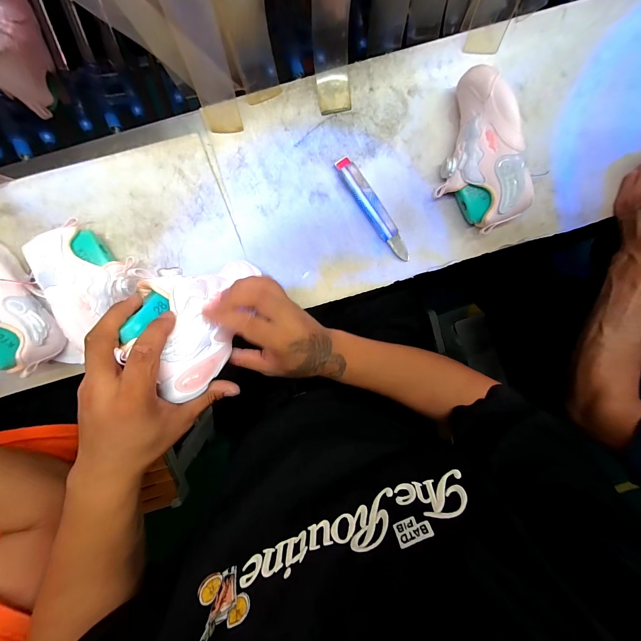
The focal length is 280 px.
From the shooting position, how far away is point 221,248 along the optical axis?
1.296 ft

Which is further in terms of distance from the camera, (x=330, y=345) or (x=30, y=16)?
(x=30, y=16)

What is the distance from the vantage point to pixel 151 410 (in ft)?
0.782

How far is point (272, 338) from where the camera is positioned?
28.0 cm

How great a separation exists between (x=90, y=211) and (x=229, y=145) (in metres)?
0.212

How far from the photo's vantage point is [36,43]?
360 mm

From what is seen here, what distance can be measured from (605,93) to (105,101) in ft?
2.289

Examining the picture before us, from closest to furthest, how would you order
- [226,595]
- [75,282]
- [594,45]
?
[226,595] < [75,282] < [594,45]

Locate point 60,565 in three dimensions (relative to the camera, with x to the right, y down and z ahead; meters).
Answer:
(-0.234, 0.221, 0.253)

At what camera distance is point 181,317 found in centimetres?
27.6

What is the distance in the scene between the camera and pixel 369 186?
1.274 feet

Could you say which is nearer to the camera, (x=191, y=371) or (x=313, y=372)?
(x=191, y=371)

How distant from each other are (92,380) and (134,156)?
0.315 m

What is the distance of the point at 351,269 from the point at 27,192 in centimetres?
45.3

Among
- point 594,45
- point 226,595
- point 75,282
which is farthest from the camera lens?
point 594,45

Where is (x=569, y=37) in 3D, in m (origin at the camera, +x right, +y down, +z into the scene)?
(0.338, -0.384, 0.380)

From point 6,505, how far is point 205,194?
0.476 meters

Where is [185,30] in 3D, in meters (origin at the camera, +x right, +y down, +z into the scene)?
(-0.128, -0.276, 0.267)

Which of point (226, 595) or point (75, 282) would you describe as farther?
point (75, 282)

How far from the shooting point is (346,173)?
1.246ft

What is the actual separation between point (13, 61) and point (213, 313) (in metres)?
0.407

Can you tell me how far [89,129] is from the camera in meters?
0.411

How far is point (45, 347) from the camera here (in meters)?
0.359
